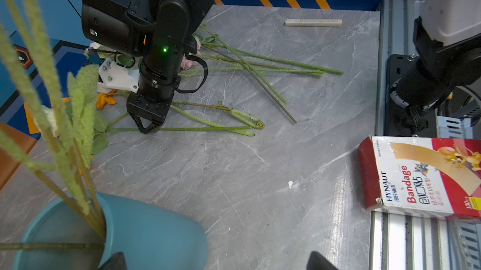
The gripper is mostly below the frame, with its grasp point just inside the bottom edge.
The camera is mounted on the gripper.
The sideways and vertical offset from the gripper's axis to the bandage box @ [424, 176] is 28.8 cm to the right and 5.1 cm down.
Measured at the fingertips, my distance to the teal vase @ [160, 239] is 8.7 cm.
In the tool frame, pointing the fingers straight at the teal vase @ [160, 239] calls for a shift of 4.9 cm to the left and 4.7 cm down.
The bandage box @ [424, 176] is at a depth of 25.6 cm.
